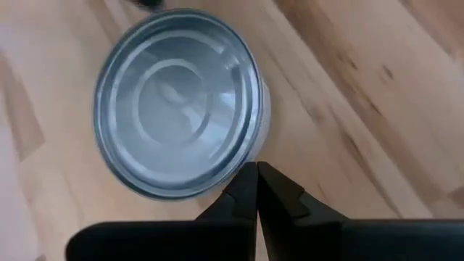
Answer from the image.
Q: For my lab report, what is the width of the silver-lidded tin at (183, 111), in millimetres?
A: ~83 millimetres.
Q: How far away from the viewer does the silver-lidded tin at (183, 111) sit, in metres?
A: ~0.114 metres.
